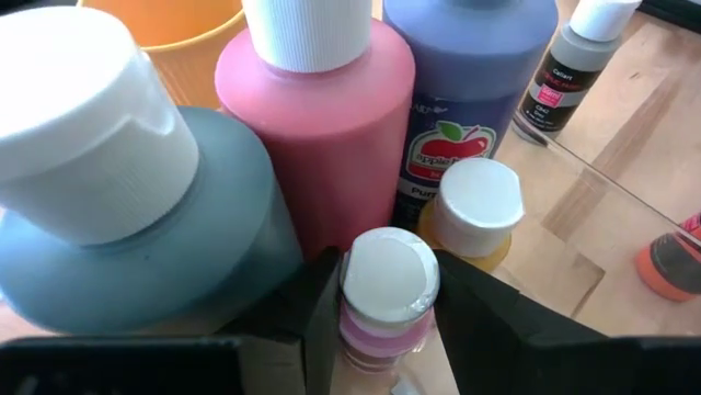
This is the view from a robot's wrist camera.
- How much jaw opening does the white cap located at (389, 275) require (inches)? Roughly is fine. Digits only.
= 1
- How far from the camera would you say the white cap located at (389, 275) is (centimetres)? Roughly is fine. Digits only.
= 9
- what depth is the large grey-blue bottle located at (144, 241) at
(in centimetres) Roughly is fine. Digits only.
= 6
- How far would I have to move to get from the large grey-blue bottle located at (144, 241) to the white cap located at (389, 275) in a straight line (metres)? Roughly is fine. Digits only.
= 0.06
